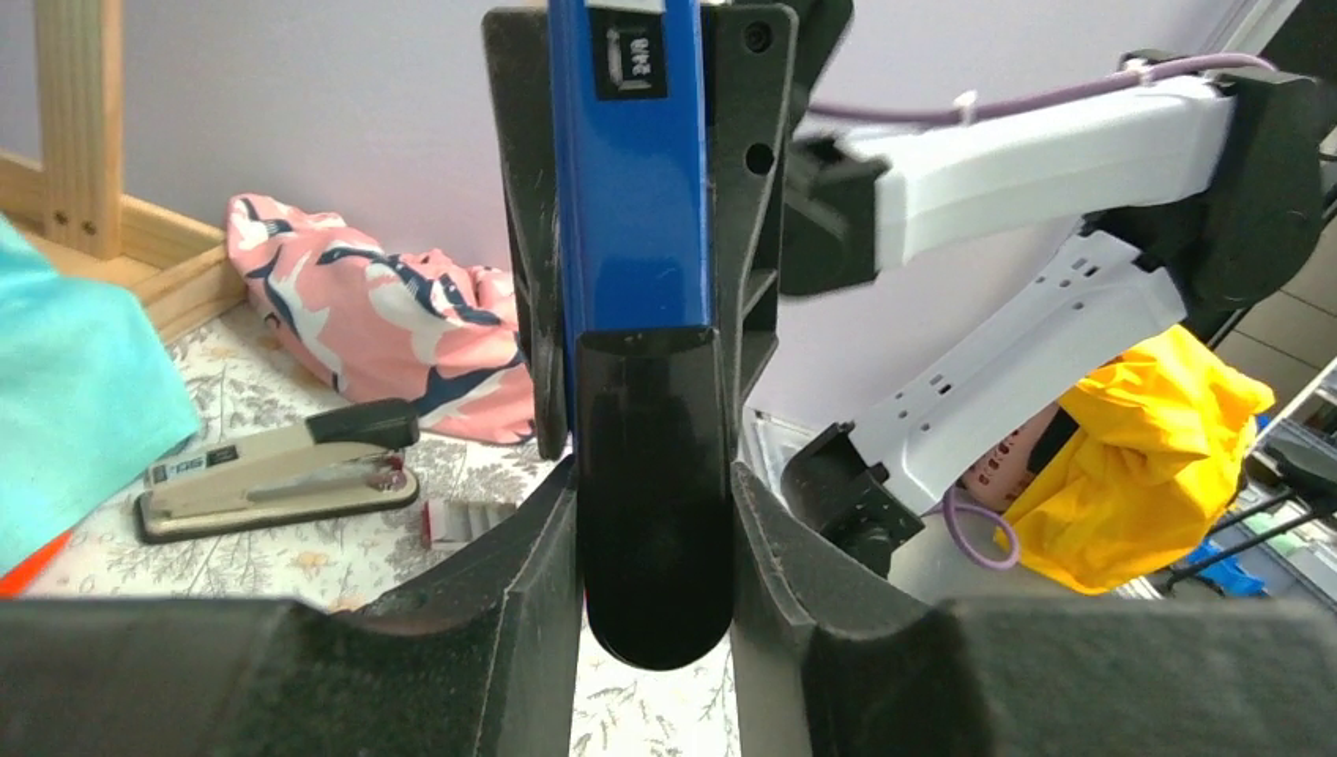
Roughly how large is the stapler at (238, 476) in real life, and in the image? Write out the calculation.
Real size ≈ 15.1 cm
Opposite edges: (146, 491), (400, 452)
Size in pixels = √((400 − 146)² + (491 − 452)²) = 257 px
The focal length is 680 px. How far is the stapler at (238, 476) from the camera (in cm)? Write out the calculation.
Depth = focal length × real size / size in pixels = 680 × 15.1 / 257 = 40.0 cm
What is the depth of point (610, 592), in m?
0.118
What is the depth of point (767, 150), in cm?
18.5
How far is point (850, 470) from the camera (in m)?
0.433
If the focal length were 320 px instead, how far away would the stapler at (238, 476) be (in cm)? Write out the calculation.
Depth = focal length × real size / size in pixels = 320 × 15.1 / 257 = 18.8 cm
